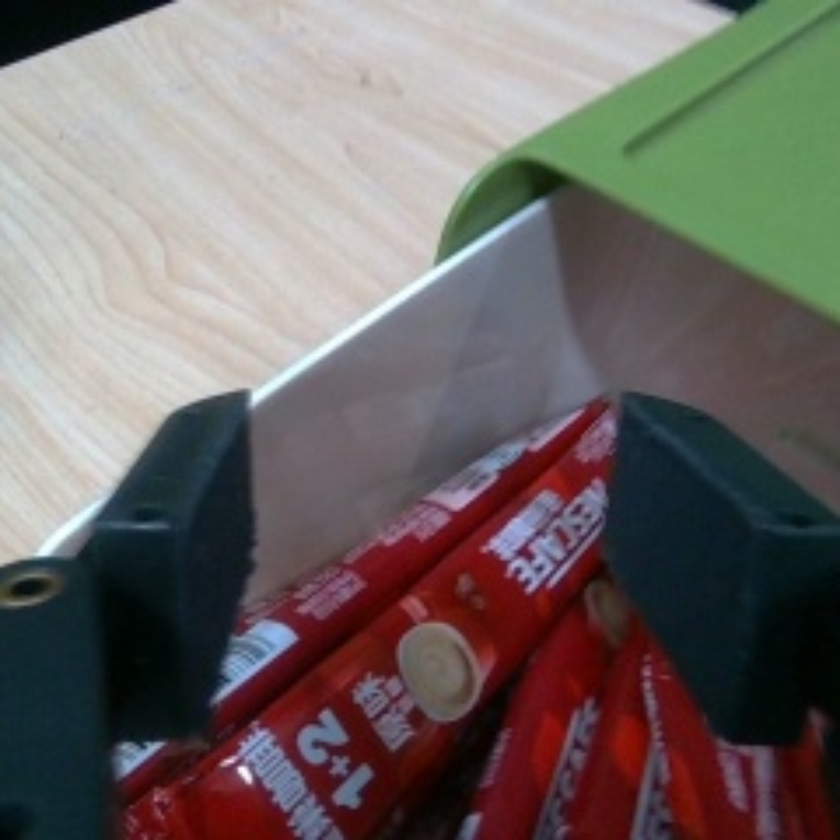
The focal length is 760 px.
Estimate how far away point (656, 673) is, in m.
0.130
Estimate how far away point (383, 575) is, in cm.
13.5
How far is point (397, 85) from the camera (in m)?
0.386
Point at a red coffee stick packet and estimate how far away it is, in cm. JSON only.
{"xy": [309, 778], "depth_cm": 10.2}
